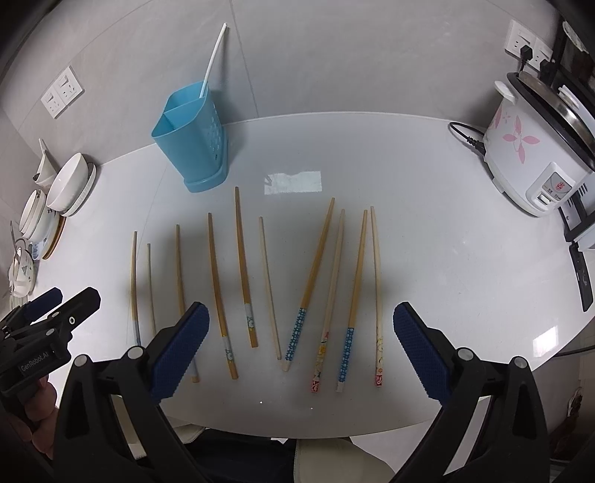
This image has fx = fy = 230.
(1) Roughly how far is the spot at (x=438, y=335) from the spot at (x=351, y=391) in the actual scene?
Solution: Around 19.4 cm, point to point.
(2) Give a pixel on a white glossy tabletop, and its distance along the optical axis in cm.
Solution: (x=428, y=229), 29.3 cm
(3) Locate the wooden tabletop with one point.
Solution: I can't tell, because I don't see any wooden tabletop.
